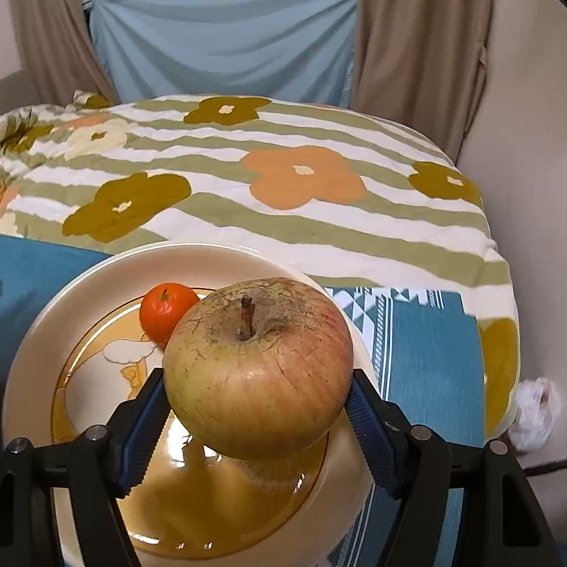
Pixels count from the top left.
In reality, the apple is 6.3 centimetres wide.
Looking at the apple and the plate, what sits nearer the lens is the apple.
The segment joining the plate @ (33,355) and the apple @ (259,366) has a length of 14.6 centimetres.
